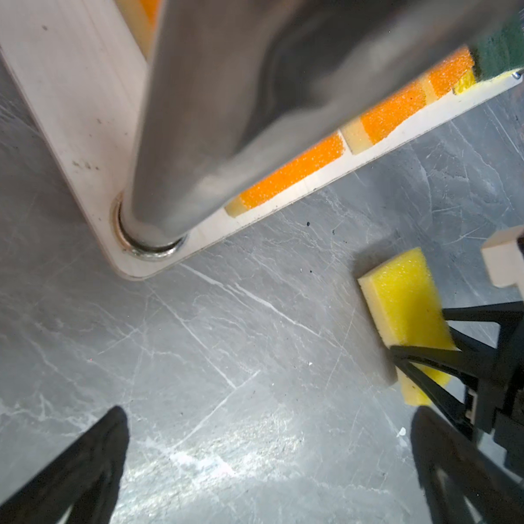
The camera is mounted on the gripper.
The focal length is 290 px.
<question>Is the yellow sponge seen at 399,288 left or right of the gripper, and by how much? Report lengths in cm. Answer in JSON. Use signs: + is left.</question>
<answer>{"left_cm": -11.5}</answer>
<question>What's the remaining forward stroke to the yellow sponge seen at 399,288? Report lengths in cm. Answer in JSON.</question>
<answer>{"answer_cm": 16.2}</answer>
